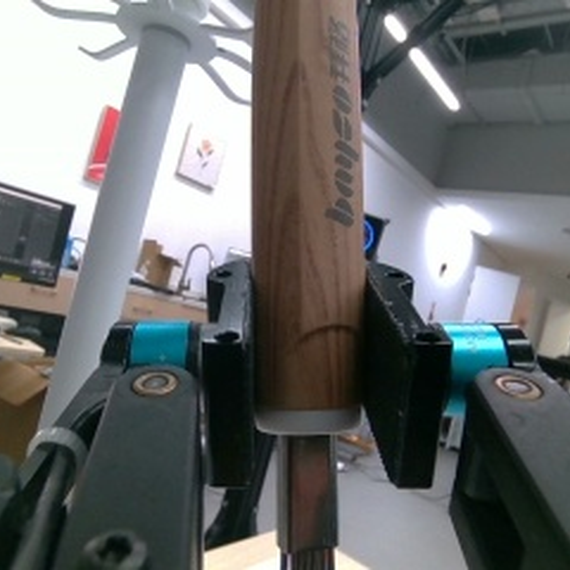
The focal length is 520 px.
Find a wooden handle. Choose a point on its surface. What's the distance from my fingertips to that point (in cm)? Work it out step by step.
Where the fingertips would meet: at (300, 318), depth ~ 11.4 cm
Wooden handle: at (307, 81), depth ~ 9.7 cm
Ahead = object depth - fingertip depth = 9.7 - 11.4 = -1.7 cm
Right of the fingertips ~ 0.0 cm
Down from the fingertips ~ -4.5 cm
Total distance = sqrt(ahead**2 + right**2 + down**2) = sqrt((-1.7)**2 + 0.0**2 + (-4.5)**2) = 4.8 cm
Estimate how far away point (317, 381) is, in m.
0.091
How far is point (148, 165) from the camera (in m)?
0.197
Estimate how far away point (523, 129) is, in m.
5.746
